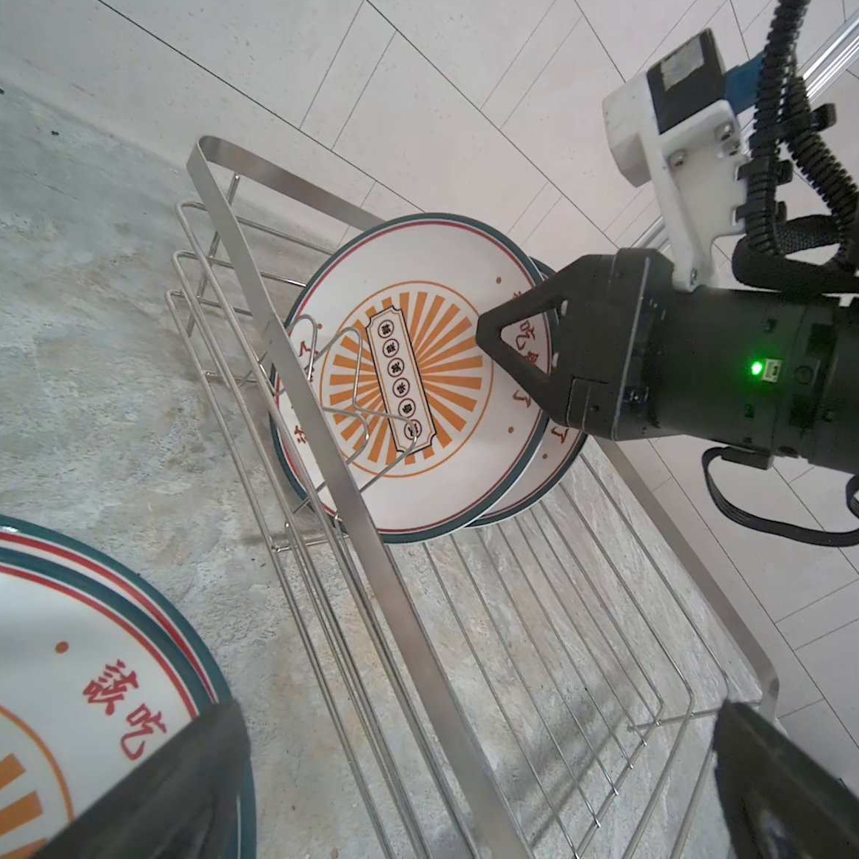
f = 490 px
If the goal is to move the gripper away from the plate at <400, 293>, is the correct sideways direction left or right?
a. right
b. left

a.

What should the robot do to move the plate at <400, 293> to where the dish rack at <528, 653> is? Give the distances along the camera's left/right, up/down and forward/back.
a. 0.086 m left, 0.232 m up, 0.062 m forward
b. 0.086 m right, 0.232 m down, 0.062 m forward
c. 0.086 m right, 0.232 m up, 0.062 m forward
d. 0.086 m left, 0.232 m down, 0.062 m forward

b.

